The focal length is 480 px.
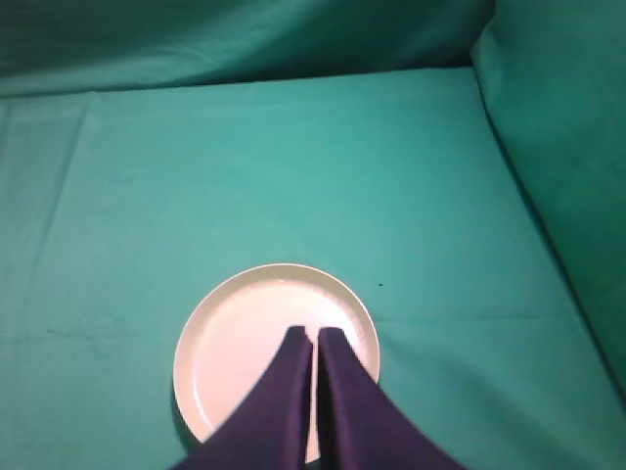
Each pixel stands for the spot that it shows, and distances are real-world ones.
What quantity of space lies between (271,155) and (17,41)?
0.34 meters

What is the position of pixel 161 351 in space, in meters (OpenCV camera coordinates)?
(-0.143, 0.125, 0.450)

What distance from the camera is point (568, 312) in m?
0.44

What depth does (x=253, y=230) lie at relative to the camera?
0.50m

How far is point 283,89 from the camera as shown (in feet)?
1.93

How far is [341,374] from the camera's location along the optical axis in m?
0.09

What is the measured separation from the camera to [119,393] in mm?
434

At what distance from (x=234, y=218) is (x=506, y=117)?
0.31 m

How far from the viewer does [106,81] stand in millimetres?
611

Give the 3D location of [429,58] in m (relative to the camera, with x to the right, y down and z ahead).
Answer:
(0.144, -0.200, 0.606)

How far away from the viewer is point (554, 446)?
39.1cm

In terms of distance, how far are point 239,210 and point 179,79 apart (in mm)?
209

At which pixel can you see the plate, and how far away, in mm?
[236,353], 436 mm

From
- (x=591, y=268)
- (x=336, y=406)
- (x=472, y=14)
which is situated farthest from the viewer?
(x=472, y=14)

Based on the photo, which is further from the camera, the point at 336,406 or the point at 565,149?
the point at 565,149

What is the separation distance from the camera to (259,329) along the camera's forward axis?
1.463ft

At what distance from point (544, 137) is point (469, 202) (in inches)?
3.61

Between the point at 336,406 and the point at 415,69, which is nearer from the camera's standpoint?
the point at 336,406
